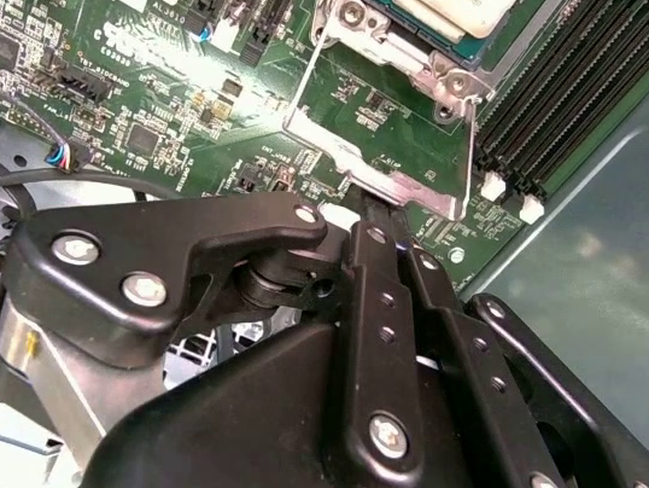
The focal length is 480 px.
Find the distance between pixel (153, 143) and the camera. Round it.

20 centimetres.

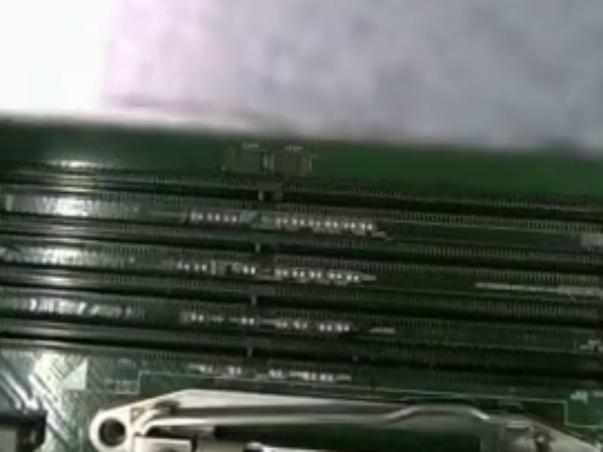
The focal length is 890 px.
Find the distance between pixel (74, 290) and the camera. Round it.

18 centimetres.

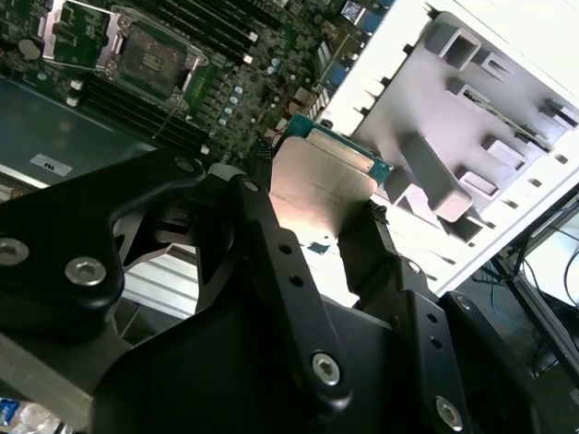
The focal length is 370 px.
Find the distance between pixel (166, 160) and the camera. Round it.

10 centimetres.

